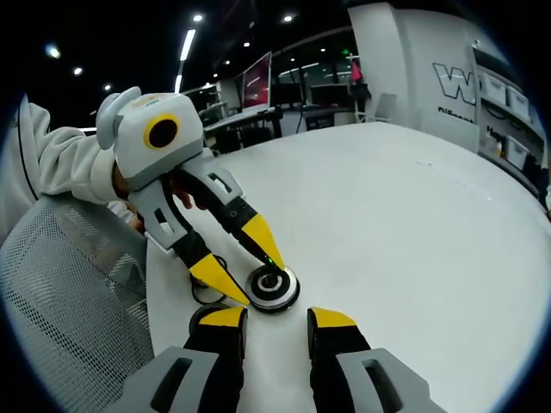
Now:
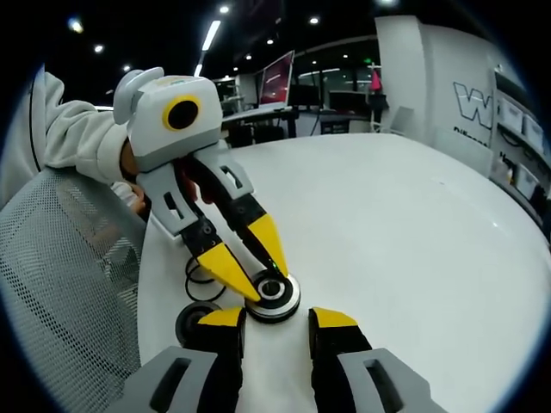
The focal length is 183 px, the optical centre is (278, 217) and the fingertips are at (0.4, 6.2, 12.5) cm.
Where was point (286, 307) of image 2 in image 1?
[285, 297]
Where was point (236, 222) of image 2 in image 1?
[230, 225]
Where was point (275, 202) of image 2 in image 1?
[266, 202]
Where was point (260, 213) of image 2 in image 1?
[251, 214]
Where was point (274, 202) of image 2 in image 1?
[266, 202]
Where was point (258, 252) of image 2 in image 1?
[254, 250]
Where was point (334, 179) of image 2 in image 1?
[323, 173]
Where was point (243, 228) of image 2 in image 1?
[237, 230]
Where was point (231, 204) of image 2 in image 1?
[223, 209]
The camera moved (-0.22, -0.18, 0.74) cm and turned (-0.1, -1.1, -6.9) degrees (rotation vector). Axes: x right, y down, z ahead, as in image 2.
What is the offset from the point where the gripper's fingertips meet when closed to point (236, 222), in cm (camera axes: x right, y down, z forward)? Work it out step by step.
In image 1: (230, 225)
Lens distortion: small
Without the rotation = (230, 225) rotated by (0.1, 1.1, 6.9) degrees = (233, 219)
Disparity in x = 233 − 236 = -3 px, too small to triangulate
Estimated depth ≈ 13.3 cm
Right of the camera = (x − centre x) × depth / focal length = (236 − 278) × 13.3 / 183 = -3.1 cm
Down from the camera = (y − centre y) × depth / focal length = (222 − 217) × 13.3 / 183 = 0.4 cm
From the fingertips = (right, down, depth) − fingertips = (-3.1, 0.4, 13.3) − (0.4, 6.2, 12.5) = (-3.5, -5.8, 0.8) cm
If I closed now, would that point be between the fingertips? no
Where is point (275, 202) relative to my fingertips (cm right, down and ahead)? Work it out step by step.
In image 1: (266, 202)
Lens distortion: small
Without the rotation = (266, 202) rotated by (0.1, 1.1, 6.9) degrees = (271, 201)
Disparity in x = 271 − 275 = -4 px, too small to triangulate
Estimated depth ≈ 25.1 cm
Right of the camera = (x − centre x) × depth / focal length = (275 − 278) × 25.1 / 183 = -0.4 cm
Down from the camera = (y − centre y) × depth / focal length = (202 − 217) × 25.1 / 183 = -2.1 cm
From the fingertips = (right, down, depth) − fingertips = (-0.4, -2.1, 25.1) − (0.4, 6.2, 12.5) = (-0.8, -8.3, 12.6) cm
If I closed now, would that point be between the fingertips? no
